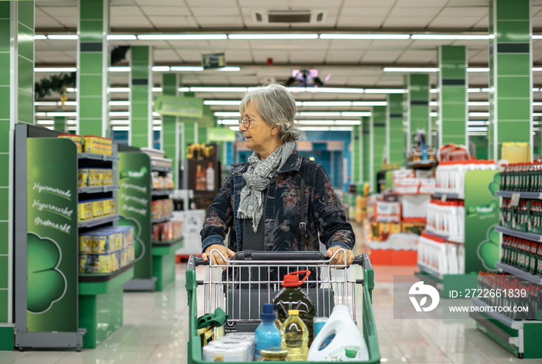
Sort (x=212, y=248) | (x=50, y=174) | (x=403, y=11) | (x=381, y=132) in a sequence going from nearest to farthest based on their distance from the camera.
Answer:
(x=212, y=248) → (x=50, y=174) → (x=403, y=11) → (x=381, y=132)

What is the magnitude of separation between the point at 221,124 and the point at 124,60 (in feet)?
53.2

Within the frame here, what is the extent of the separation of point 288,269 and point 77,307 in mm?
3700

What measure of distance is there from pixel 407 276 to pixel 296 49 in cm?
560

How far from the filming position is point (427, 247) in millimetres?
8508

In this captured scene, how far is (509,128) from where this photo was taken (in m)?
9.09

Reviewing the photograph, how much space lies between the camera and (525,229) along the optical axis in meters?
5.55

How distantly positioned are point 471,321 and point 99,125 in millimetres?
5986

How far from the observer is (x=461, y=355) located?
529cm

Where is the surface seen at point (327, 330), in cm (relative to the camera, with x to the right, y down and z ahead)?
(16, 43, 182)

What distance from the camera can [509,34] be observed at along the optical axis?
913 cm

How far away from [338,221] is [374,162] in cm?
2249

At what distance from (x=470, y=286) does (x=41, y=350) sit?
5.07 m

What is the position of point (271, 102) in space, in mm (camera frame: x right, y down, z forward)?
(2, -316, 2494)

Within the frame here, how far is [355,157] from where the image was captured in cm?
3231

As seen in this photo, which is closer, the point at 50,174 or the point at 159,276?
the point at 50,174

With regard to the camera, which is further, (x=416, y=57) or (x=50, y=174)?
(x=416, y=57)

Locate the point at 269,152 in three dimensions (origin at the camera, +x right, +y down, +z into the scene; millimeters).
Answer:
(-8, -123, 2592)

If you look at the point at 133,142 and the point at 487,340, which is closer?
the point at 487,340

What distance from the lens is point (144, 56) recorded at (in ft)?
41.5

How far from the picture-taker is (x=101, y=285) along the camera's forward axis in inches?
216

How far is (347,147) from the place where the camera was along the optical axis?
37531 millimetres

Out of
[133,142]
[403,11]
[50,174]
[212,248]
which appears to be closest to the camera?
[212,248]
